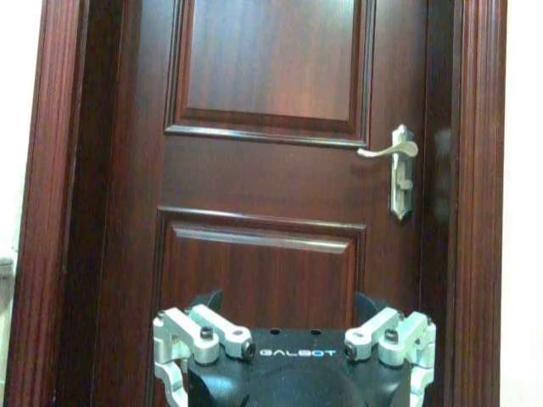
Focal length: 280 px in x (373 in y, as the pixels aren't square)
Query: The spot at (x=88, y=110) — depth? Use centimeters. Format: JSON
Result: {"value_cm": 53.3}
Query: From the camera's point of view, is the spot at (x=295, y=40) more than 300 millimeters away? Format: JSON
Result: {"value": true}
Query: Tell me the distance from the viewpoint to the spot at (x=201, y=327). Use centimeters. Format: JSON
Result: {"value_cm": 13.9}
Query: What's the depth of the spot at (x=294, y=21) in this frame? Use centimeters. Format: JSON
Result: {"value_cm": 61.2}
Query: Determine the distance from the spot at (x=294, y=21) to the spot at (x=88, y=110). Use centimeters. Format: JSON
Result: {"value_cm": 44.8}
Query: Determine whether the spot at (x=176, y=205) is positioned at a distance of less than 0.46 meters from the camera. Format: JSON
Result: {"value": false}
